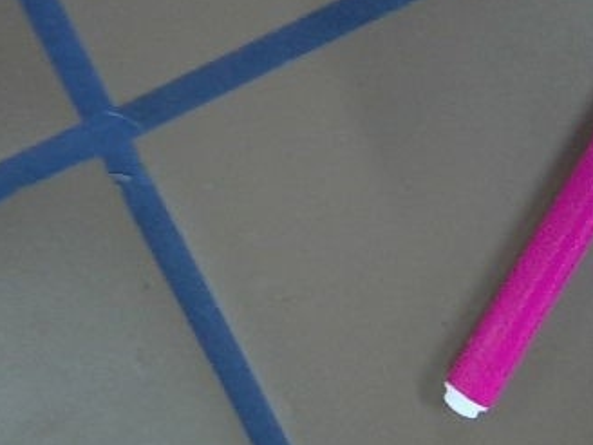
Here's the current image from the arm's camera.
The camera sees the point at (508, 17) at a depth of 24.3 cm.
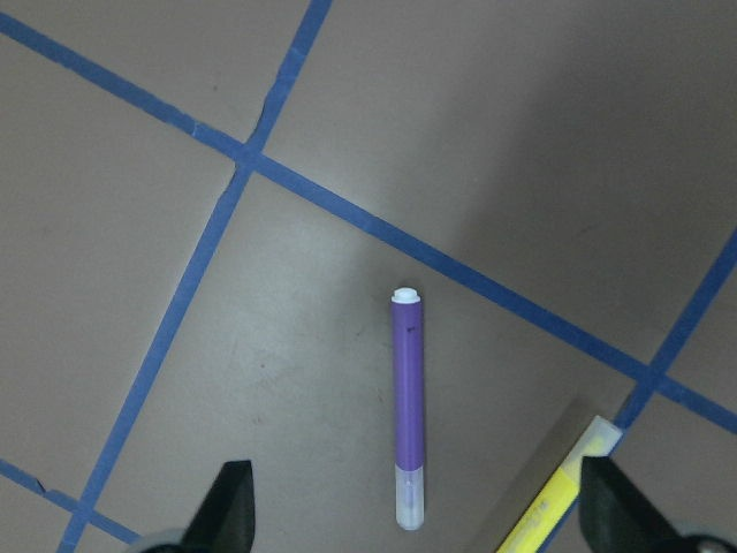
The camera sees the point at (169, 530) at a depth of 32.2 cm.
